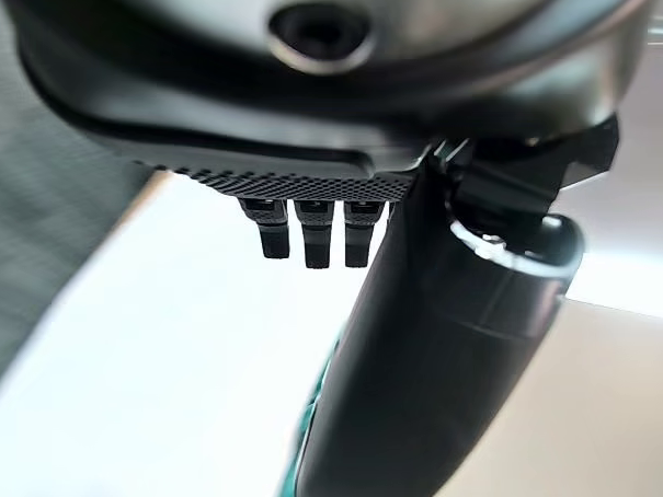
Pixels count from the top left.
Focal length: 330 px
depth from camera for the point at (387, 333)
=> Roughly 7.3 centimetres.
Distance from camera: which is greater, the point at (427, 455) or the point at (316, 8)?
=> I think the point at (427, 455).
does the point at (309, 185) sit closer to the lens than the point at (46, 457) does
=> Yes
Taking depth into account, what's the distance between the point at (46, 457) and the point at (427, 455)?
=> 47.3 centimetres or so.
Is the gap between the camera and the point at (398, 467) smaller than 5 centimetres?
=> No
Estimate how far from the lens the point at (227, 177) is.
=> The point at (227, 177) sits about 7.7 centimetres away.
